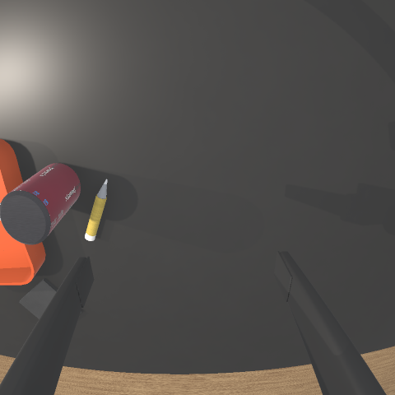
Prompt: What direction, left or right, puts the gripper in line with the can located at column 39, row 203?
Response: Left

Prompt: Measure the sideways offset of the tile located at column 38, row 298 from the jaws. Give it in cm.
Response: 25.1 centimeters left

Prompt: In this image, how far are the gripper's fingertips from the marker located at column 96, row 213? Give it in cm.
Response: 28.1 centimeters

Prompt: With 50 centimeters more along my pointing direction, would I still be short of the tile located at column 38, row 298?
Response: No

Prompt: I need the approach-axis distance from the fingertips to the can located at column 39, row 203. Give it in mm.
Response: 140 millimeters

